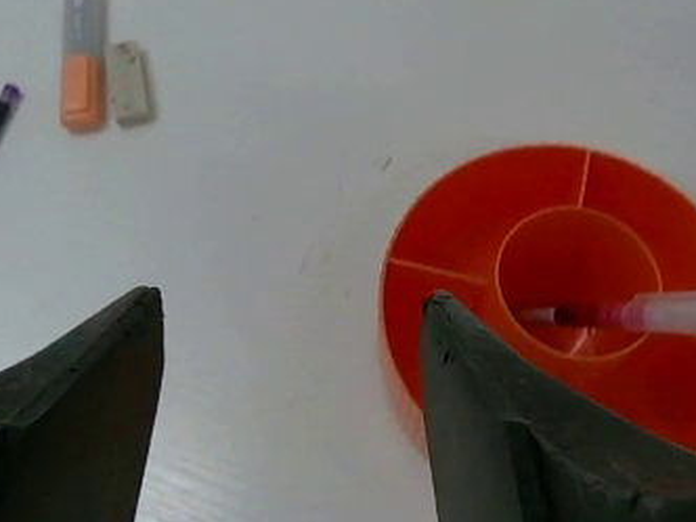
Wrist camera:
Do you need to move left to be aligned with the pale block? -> Yes.
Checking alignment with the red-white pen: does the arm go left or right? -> Confirmed: right.
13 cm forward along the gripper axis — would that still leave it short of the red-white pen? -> No.
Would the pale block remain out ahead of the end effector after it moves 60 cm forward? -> No.
